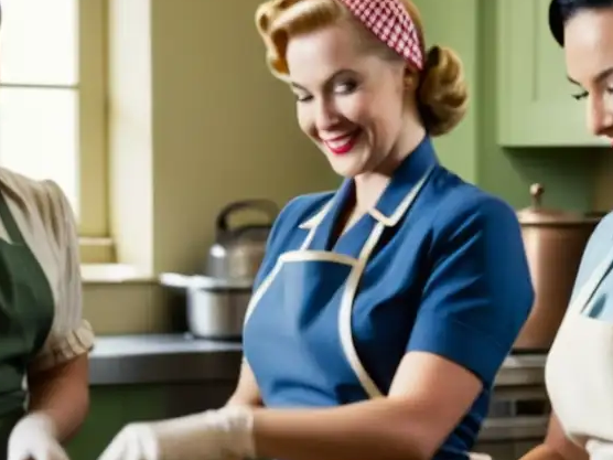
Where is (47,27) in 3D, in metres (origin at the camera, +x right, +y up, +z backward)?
(-0.68, 0.53, -4.42)

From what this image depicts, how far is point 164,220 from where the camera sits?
4.35 m

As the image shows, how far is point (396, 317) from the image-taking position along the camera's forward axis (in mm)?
2129

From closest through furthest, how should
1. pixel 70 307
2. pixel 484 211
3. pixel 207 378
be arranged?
pixel 484 211 → pixel 70 307 → pixel 207 378

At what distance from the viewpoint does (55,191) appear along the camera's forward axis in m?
2.62

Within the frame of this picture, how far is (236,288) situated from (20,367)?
4.93 ft

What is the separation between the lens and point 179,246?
14.3ft

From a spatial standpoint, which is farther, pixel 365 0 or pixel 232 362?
pixel 232 362

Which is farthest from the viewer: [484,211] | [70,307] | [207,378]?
[207,378]

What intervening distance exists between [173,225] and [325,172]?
1.64 feet

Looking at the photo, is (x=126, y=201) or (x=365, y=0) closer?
(x=365, y=0)

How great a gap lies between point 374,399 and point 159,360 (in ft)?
5.95

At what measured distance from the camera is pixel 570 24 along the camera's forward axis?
186 centimetres

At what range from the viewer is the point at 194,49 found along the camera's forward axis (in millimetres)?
4391

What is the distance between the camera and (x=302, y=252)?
7.43ft

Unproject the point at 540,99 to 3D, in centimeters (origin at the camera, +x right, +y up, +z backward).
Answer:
(59, 33, -415)

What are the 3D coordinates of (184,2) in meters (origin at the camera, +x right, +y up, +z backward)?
(-0.32, 0.59, -4.36)

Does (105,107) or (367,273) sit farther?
(105,107)

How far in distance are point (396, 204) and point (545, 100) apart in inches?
79.0

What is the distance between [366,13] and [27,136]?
7.78ft

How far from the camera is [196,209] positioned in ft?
14.4

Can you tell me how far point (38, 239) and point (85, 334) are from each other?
0.53 ft

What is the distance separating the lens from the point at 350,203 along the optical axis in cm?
231
